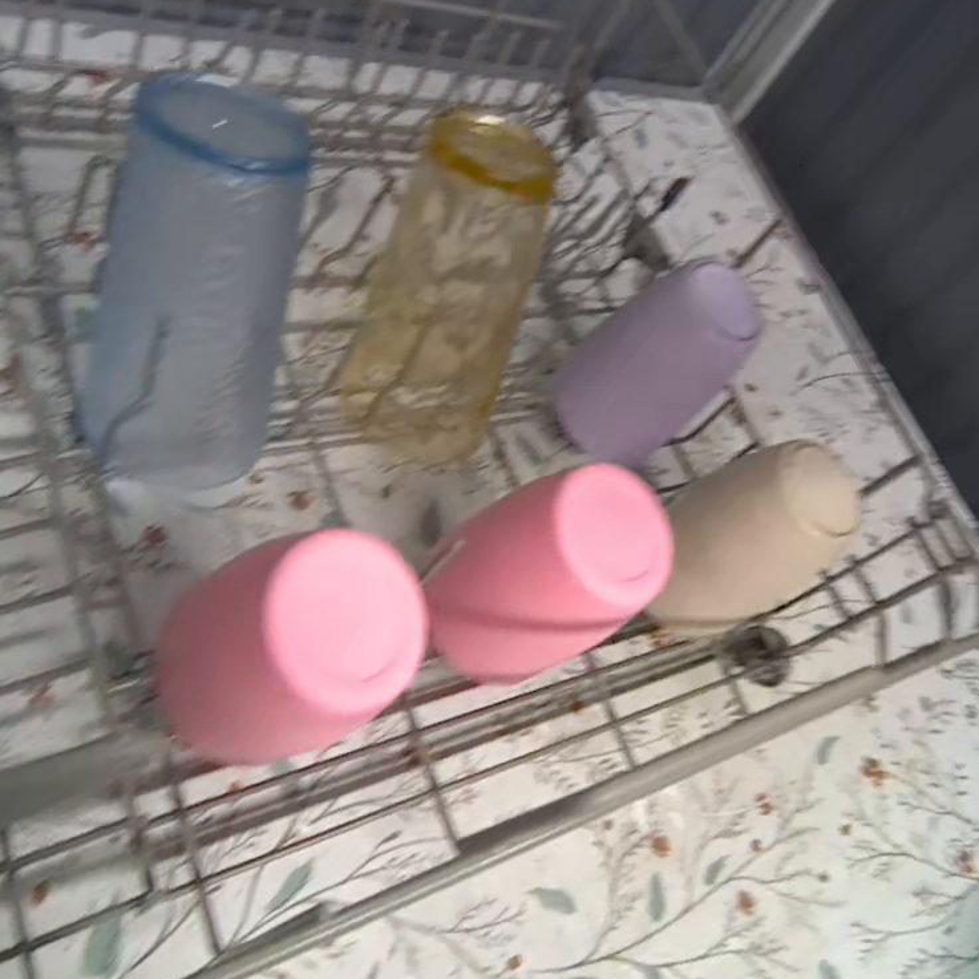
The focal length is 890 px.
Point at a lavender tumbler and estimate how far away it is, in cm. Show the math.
Location: (663, 354)
Edges: (574, 444), (740, 278)
Size in pixels = sqrt((740 - 574)^2 + (444 - 278)^2) = 235 px
Real size ≈ 12.4 cm
Distance = focal length * real size / size in pixels = 890 * 12.4 / 235 = 47.0 cm
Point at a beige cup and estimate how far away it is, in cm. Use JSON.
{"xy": [760, 520], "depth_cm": 42.6}
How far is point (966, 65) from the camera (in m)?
0.735
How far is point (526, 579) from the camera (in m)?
0.364
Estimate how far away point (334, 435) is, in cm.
50.6
